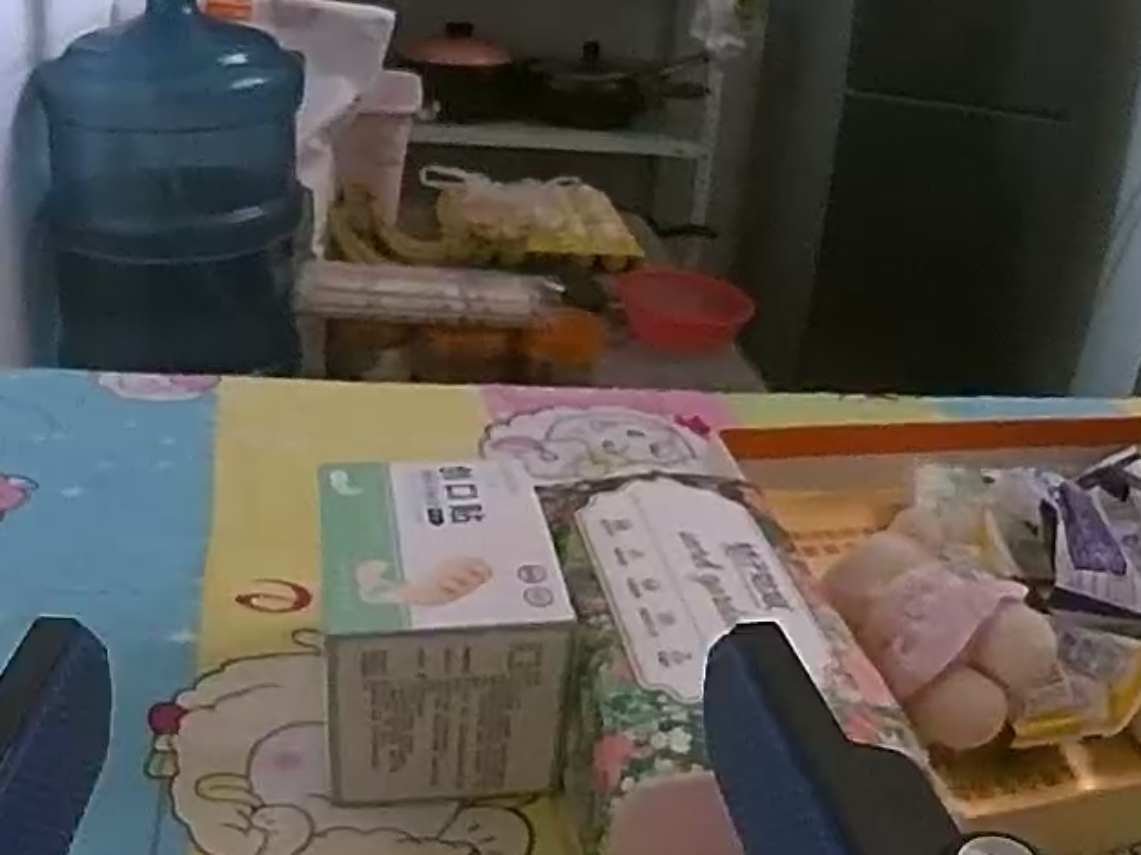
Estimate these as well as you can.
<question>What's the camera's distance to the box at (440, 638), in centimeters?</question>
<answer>I'd estimate 28.4 centimeters.</answer>
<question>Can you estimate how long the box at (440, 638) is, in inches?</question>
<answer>Roughly 4.0 inches.</answer>
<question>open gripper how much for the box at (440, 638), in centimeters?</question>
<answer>Just about 6.5 centimeters.</answer>
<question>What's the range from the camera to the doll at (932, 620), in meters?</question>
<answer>I'd estimate 0.314 meters.</answer>
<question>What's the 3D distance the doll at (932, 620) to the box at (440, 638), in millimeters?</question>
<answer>They're about 156 millimeters apart.</answer>
